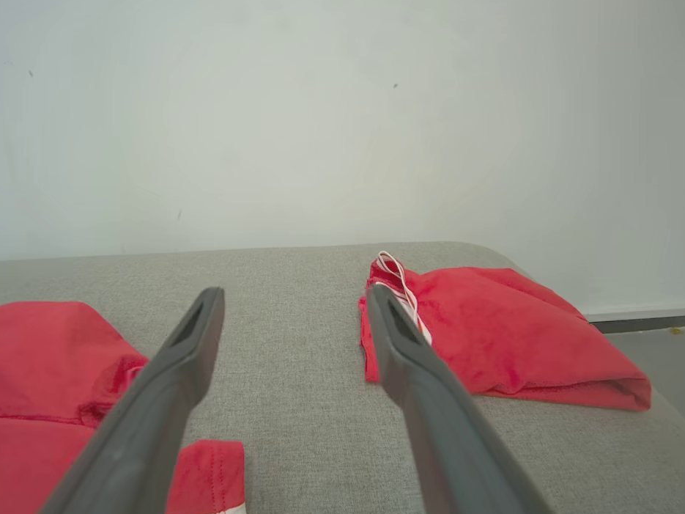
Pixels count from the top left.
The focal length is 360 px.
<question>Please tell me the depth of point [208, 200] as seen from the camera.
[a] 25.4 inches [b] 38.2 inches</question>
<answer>a</answer>
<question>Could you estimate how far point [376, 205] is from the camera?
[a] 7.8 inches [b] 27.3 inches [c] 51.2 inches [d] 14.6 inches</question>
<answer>b</answer>
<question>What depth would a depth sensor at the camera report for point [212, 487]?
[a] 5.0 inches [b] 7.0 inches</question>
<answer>b</answer>
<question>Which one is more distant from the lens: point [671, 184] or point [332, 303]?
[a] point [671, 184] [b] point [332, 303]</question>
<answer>a</answer>
